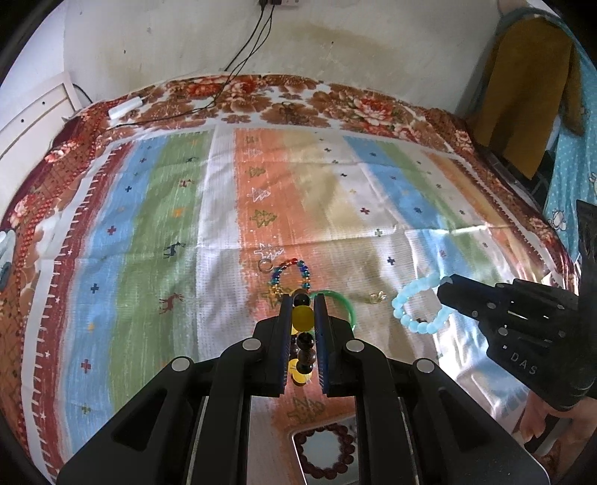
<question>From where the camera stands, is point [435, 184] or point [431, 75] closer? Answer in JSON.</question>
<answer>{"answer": "point [435, 184]"}</answer>
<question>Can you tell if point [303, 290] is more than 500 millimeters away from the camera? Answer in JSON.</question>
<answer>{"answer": false}</answer>
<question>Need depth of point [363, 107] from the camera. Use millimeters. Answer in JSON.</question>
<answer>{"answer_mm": 786}</answer>
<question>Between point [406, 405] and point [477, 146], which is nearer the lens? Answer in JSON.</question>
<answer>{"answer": "point [406, 405]"}</answer>
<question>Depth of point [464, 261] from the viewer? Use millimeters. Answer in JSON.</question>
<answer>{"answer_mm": 395}</answer>
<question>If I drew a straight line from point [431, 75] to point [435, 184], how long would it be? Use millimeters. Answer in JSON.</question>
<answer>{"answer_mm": 769}</answer>
